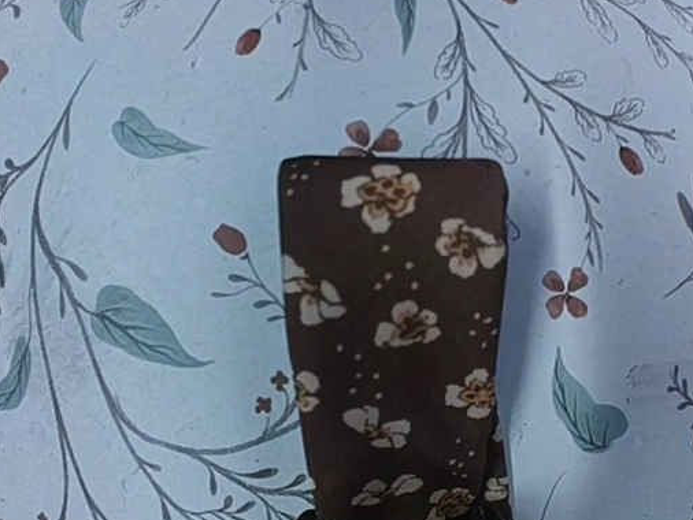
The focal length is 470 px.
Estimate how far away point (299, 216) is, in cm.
6.9
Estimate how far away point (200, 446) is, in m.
0.10
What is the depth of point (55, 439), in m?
0.09
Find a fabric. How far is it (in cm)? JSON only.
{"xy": [395, 247], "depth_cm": 7.0}
